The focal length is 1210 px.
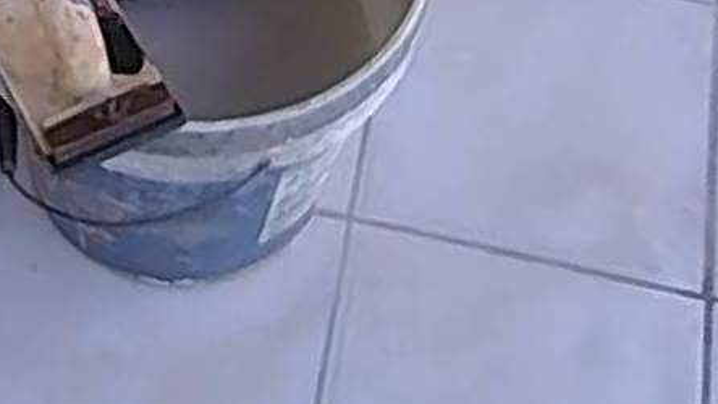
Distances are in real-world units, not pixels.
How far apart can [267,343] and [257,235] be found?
4.98 inches

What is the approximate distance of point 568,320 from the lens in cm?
109.3

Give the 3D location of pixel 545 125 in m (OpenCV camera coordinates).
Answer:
(0.172, -0.073, 1.180)

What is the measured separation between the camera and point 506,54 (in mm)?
1216

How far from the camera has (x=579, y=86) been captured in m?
1.21

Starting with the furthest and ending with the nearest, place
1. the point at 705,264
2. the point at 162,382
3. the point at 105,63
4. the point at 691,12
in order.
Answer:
1. the point at 691,12
2. the point at 705,264
3. the point at 162,382
4. the point at 105,63

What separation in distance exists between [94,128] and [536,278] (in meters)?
0.53

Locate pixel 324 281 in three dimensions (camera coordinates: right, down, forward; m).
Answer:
(-0.031, 0.069, 1.060)

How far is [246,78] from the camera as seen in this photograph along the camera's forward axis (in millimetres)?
996

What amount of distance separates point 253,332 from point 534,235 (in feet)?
0.90

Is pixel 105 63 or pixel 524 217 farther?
pixel 524 217

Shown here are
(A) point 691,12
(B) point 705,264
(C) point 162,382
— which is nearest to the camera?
(C) point 162,382

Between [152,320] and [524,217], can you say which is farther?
[524,217]

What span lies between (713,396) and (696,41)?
0.36m

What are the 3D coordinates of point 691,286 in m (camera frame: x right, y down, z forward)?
(0.283, 0.072, 1.117)

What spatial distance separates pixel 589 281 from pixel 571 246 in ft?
0.12

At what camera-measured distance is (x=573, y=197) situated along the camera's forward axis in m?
1.15

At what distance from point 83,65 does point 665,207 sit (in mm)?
644

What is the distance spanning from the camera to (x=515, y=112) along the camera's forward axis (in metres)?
1.18

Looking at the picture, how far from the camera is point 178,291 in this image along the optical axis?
3.395ft

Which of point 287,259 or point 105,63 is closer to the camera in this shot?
point 105,63

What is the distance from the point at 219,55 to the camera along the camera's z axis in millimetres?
995

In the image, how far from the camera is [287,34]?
39.12 inches
